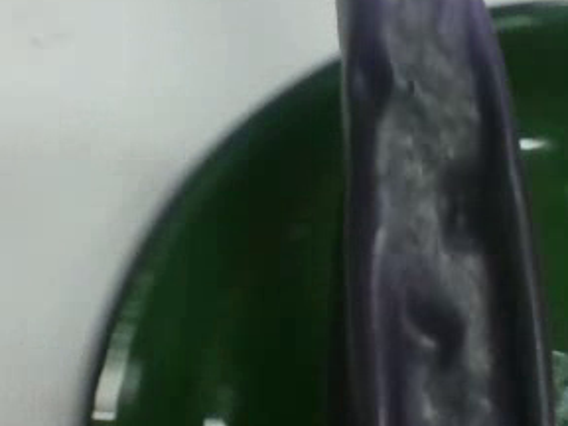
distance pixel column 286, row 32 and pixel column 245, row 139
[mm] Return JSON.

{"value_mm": 67}

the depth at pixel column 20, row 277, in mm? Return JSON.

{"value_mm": 300}

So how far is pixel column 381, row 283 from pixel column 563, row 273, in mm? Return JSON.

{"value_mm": 128}

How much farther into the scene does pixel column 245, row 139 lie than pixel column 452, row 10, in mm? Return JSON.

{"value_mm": 81}

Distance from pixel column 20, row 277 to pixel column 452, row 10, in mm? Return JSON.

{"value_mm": 152}

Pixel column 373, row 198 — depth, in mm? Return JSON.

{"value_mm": 177}

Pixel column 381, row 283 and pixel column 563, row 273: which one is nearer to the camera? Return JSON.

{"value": "pixel column 381, row 283"}

